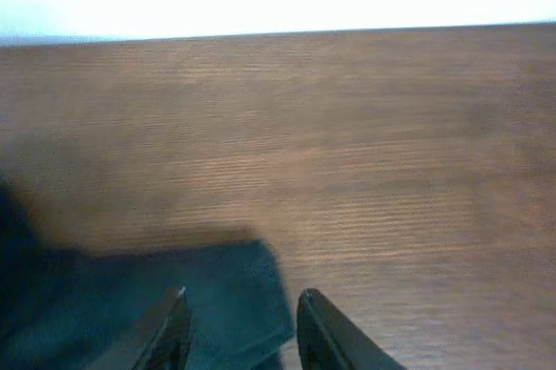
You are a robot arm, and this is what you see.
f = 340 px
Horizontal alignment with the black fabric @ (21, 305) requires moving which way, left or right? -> Left.
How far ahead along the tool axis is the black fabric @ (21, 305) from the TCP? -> 5.0 cm.
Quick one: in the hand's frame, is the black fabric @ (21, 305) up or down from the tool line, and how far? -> Down by 5.1 cm.
